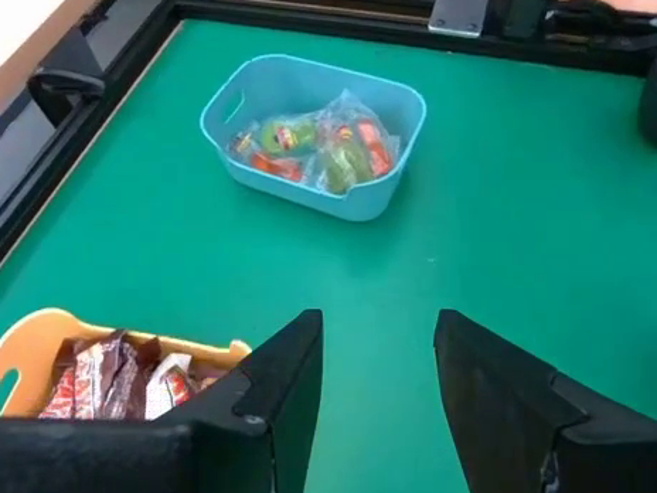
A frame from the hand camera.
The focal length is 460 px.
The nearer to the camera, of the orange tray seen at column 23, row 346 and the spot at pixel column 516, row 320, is the orange tray seen at column 23, row 346.
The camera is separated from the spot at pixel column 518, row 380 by 6.9 cm.
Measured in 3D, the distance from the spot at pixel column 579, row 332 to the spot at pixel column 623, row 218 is 10.5 cm.
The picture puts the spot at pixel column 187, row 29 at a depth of 50.2 cm.
